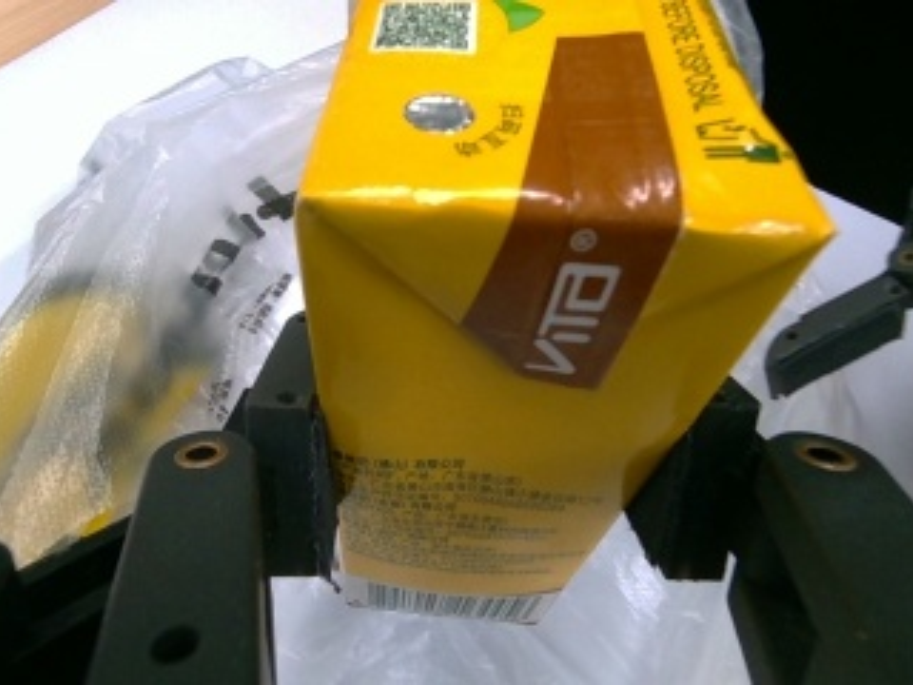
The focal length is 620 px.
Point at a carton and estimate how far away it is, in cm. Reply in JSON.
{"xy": [566, 229], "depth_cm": 5.2}
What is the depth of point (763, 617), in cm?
7.1
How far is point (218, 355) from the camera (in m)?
0.191
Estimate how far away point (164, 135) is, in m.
0.182
